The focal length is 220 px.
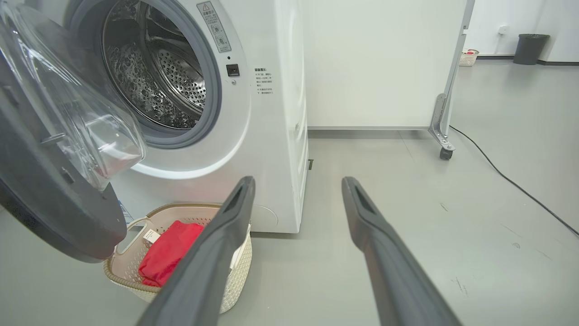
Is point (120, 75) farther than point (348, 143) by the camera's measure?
No

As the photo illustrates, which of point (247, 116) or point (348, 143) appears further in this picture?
point (348, 143)

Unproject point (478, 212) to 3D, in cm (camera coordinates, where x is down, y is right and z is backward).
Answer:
(9.6, 57.7, -64.8)

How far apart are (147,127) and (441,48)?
1017mm

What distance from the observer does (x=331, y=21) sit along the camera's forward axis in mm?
806

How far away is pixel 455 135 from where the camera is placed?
1063 mm

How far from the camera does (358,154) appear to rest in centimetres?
99.2

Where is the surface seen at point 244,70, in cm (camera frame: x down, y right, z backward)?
(-19.4, -7.6, -38.7)

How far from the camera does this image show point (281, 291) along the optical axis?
0.506 m

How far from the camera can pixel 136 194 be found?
57.5 centimetres

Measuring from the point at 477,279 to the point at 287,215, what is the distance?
46.4 centimetres

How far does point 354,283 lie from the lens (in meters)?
0.507

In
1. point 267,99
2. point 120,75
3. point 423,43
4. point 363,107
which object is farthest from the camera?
point 363,107

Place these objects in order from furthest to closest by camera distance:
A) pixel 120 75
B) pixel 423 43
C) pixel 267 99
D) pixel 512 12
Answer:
pixel 512 12, pixel 423 43, pixel 120 75, pixel 267 99

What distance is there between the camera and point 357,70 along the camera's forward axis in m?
0.892

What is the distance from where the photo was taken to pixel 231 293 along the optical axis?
17.45 inches

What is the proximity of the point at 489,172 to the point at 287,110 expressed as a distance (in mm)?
846

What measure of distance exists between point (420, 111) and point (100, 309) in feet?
4.134

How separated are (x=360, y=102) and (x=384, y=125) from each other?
6.27 inches

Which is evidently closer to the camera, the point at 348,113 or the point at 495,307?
the point at 495,307

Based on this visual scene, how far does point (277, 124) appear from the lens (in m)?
0.421

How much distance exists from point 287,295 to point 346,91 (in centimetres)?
82.4

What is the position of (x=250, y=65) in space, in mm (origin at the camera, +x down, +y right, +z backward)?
(-192, -63, -367)
